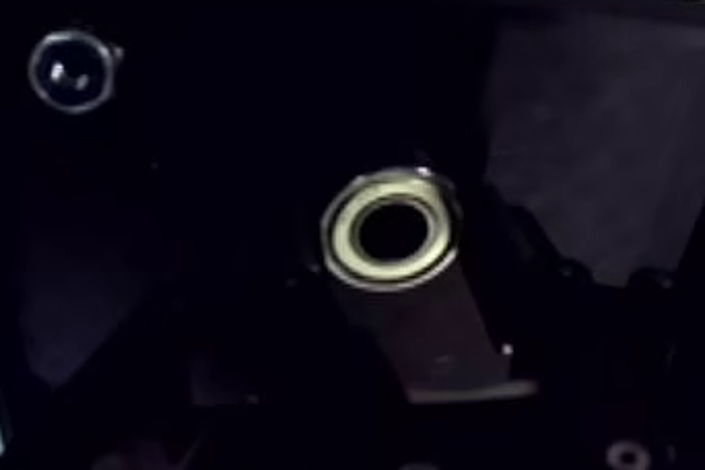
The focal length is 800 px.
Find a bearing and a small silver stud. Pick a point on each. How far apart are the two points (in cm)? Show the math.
Bearing: at (390, 227), depth ≈ 17.7 cm
Small silver stud: at (71, 71), depth ≈ 15.4 cm
Offset across the image ≈ 7.5 cm
Depth offset = 17.7 - 15.4 = 2.3 cm
Straight-line distance = √(offset across the image² + depth offset²) = √(7.5² + 2.3²) = 7.8 cm
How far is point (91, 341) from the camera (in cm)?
18.9
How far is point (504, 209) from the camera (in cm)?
16.2
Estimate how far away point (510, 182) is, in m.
0.178
